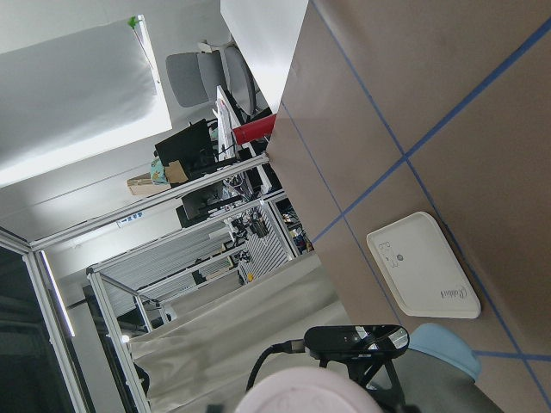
Question: From this vantage point, how far off is point (208, 390) in metres? Just the number.
Answer: 1.839

Question: From this vantage point, how far off is point (293, 396) in metres? Just the number.
Answer: 0.257

Question: From this vantage point, how far off is point (386, 38) in metres? Just the number.
Answer: 0.674

Question: From this vantage point, how far off is point (464, 157) in metres? Just the number.
Answer: 0.620

Question: From this vantage point, how far off is point (255, 137) in metres? Just the number.
Answer: 1.462

Question: From this vantage point, how far off is point (201, 71) in metres? Just the number.
Answer: 3.125

Question: How far off is point (455, 243) from whoever took this picture in metres? Just the number.
Answer: 0.720

